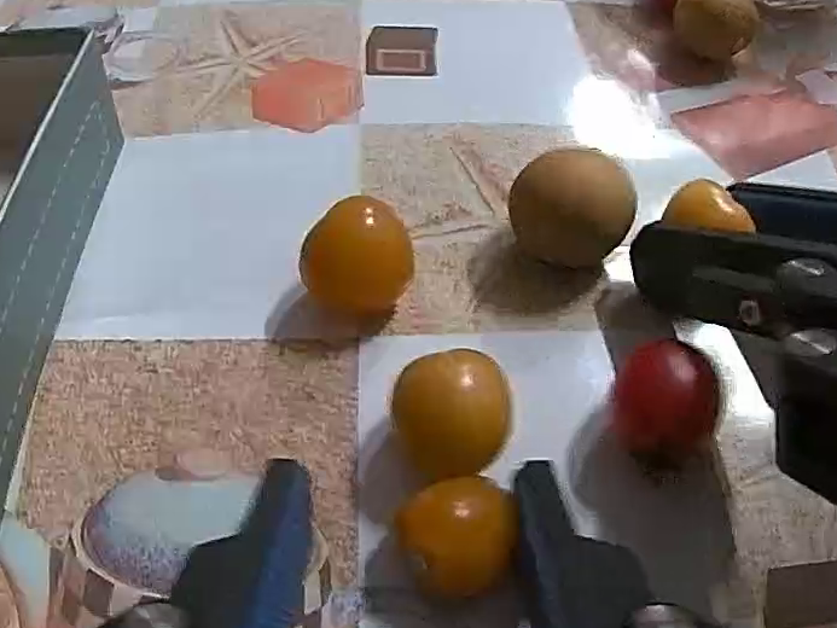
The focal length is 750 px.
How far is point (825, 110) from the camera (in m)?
0.198
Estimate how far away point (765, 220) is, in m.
0.147
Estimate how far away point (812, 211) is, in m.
0.137
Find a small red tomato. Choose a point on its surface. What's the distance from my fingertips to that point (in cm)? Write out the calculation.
Where the fingertips would meet: pixel (409, 486), depth: about 13.1 cm
Small red tomato: pixel (668, 384), depth: about 12.4 cm
Forward = object depth - fingertip depth = 12.4 - 13.1 = -0.7 cm
Right of the fingertips: about 4.5 cm
Down from the fingertips: about -1.9 cm
Distance = sqrt(forward^2 + right^2 + down^2) = sqrt((-0.7)^2 + 4.5^2 + (-1.9)^2) = 4.9 cm
